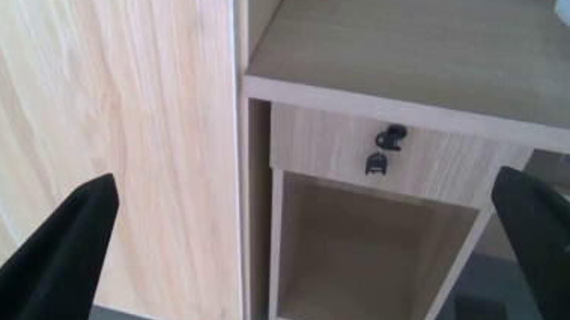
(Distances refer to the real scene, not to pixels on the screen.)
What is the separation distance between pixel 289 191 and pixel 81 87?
0.33 meters

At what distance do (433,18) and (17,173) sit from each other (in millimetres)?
685

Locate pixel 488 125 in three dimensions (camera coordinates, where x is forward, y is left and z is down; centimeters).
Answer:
(52.6, -21.0, -3.4)

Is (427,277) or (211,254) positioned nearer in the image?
(211,254)

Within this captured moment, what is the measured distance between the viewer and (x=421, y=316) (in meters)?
0.87

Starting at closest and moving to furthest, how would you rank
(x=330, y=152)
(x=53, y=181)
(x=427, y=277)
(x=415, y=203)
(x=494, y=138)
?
(x=494, y=138), (x=330, y=152), (x=53, y=181), (x=427, y=277), (x=415, y=203)

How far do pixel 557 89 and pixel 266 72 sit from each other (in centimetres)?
31.8

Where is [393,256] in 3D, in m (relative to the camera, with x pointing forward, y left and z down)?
(1.103, -0.243, 0.221)

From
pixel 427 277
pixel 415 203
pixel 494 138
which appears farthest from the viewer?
pixel 415 203

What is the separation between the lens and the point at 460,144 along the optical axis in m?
0.56

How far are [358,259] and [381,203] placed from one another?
0.17m

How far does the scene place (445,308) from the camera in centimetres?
114.5

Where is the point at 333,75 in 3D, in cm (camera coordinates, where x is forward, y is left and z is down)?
(56.0, -5.2, -9.1)

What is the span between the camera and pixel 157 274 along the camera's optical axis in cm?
90.6

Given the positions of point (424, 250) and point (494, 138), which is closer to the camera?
point (494, 138)

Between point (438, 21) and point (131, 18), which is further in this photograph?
point (438, 21)

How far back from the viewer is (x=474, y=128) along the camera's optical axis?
53.1 cm

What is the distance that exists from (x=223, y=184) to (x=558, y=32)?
46.9 cm

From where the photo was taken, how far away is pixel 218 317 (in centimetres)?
96.5

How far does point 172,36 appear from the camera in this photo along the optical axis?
543 mm

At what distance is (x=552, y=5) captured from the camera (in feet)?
2.27

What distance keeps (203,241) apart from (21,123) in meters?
0.33

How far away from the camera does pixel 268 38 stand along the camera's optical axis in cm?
61.0
